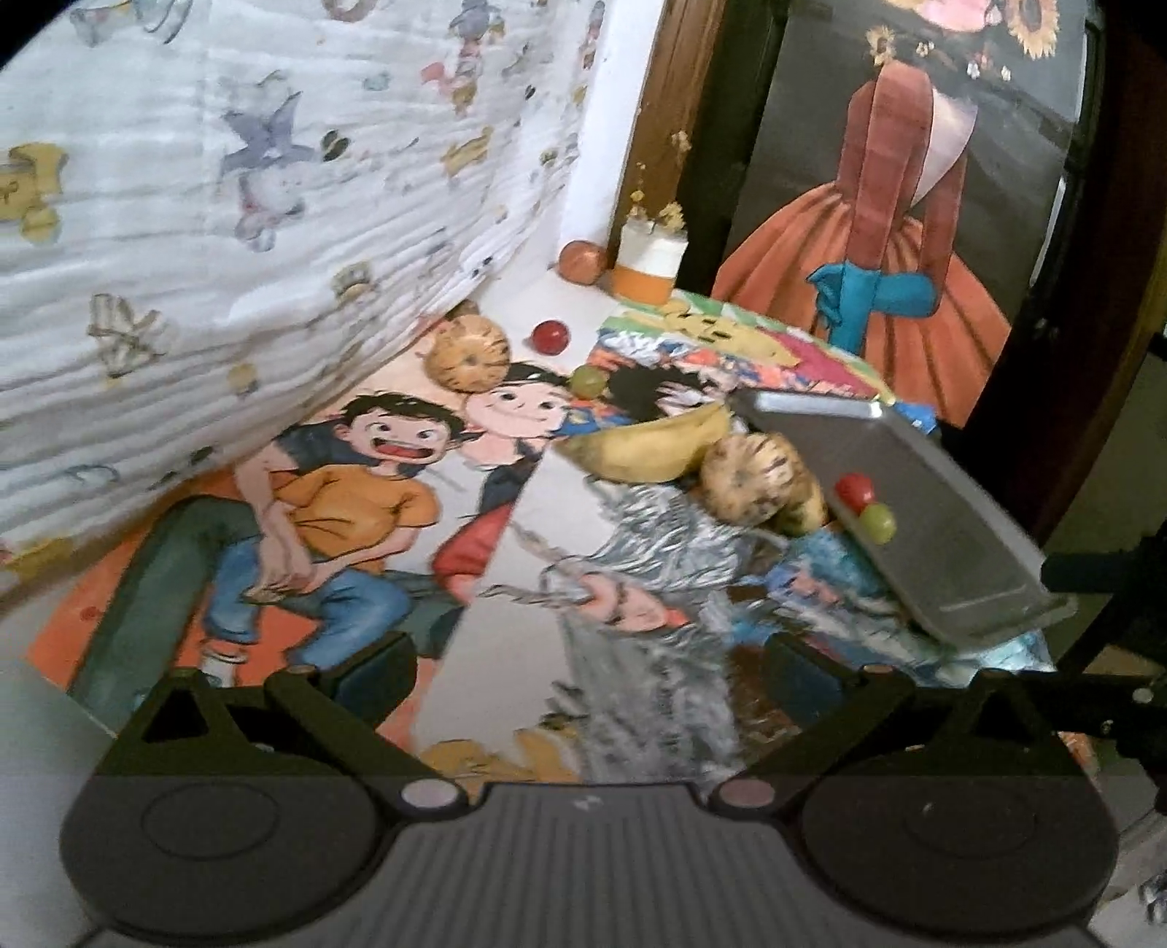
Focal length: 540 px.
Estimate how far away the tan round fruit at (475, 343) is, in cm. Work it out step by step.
Real span: about 5.3 cm
Endpoints: (452, 391), (488, 318)
Apparent span = sqrt((488 - 452)^2 + (391 - 318)^2) = 81 px
Depth = focal length * real span / apparent span = 540 * 5.3 / 81 = 35.3 cm
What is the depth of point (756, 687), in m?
0.196
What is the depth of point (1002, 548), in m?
0.340
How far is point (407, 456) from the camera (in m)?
0.280
